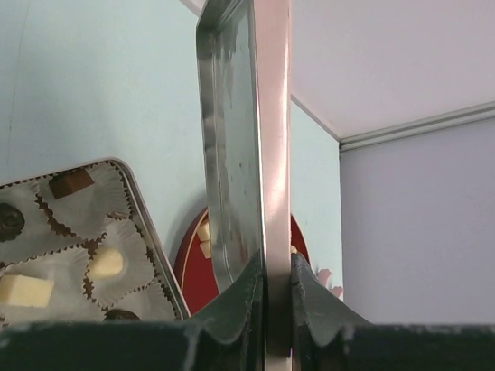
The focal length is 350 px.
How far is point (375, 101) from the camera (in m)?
0.754
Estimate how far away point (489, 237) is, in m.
0.743
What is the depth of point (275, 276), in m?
0.120
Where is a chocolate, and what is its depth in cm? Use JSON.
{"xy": [6, 220], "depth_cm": 25.3}
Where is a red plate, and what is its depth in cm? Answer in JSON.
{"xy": [193, 268], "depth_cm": 42.2}
